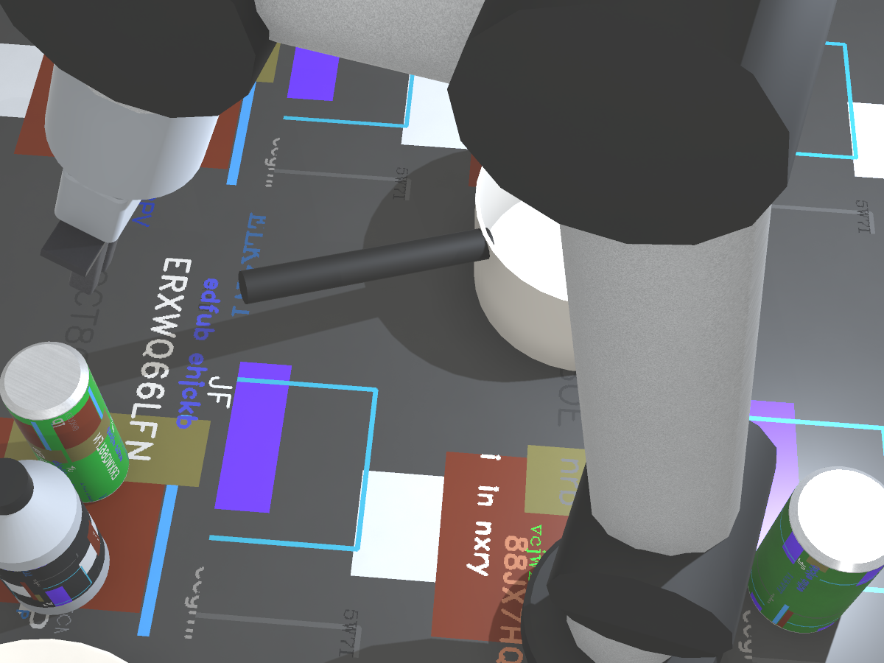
how far past pixel 337,14 is pixel 103,472, depth-wise
Answer:
roughly 18.0 in
Looking at this photo, what's the depth of the can seen at 820,550?
Answer:
roughly 29.5 in
Please compare pixel 662,42 and pixel 554,151 and say which is nearer to the camera.
Answer:
pixel 662,42
Tell me the distance from the viewpoint to pixel 379,384.
Answer:
roughly 36.8 in
Pixel 493,289: how much farther than pixel 699,634?
Answer:
roughly 10.3 in
dist pixel 493,289 to pixel 103,472?
Answer:
roughly 11.4 in
